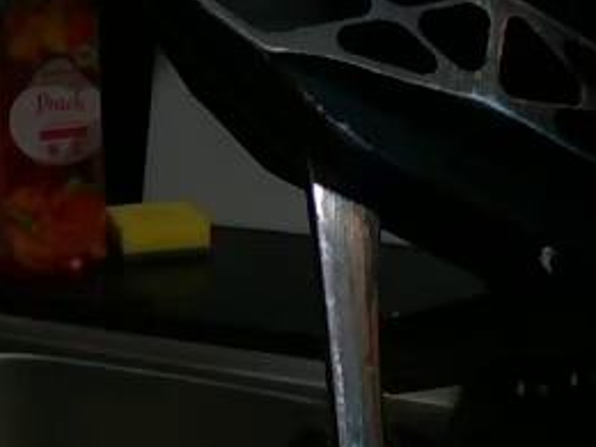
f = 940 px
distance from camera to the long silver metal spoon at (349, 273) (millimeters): 97
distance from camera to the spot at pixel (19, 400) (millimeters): 614
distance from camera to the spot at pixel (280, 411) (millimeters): 585
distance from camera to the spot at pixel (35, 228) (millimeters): 669
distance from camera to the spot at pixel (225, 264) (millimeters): 745
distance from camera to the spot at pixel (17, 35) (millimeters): 644
